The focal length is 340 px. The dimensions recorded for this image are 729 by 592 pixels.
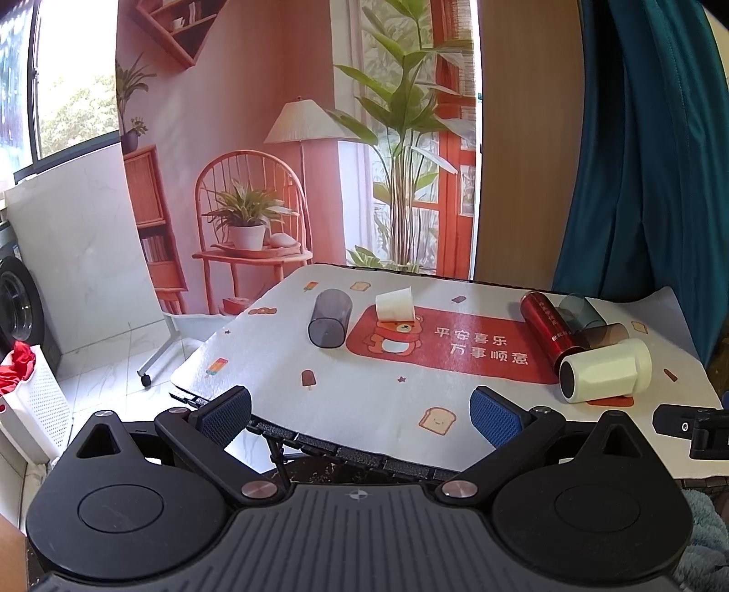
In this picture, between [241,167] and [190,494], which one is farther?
[241,167]

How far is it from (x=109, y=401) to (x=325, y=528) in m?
1.539

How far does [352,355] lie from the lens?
1.833 ft

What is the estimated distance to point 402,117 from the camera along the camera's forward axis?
2.658ft

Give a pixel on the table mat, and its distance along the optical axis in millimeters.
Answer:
(365,387), 491 millimeters

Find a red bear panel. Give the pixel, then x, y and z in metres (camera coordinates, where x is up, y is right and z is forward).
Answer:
[451,349], at (-0.069, 0.152, 0.561)

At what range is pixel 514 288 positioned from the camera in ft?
2.428

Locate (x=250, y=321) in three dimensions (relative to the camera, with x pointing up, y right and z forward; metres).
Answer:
(-0.027, -0.224, 0.660)

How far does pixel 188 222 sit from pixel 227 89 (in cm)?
48.8

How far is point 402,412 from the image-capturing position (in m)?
0.444

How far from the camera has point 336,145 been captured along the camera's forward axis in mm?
880

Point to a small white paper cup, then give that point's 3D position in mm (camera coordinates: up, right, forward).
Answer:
(396, 304), at (7, 61, 611)

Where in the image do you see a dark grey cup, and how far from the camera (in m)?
[330, 324], 0.552 m

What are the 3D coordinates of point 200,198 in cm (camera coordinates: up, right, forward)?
(37.5, -54.9, 102.3)

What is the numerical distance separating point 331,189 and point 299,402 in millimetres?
684

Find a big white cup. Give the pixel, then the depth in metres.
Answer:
(606, 371), 0.379 metres

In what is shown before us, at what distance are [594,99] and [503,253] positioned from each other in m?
0.502

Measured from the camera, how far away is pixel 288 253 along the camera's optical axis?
1084 mm

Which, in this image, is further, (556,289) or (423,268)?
(423,268)

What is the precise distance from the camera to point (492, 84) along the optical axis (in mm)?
683

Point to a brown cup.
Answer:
(604,336)

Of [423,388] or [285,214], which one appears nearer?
[423,388]

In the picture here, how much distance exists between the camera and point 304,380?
509 mm
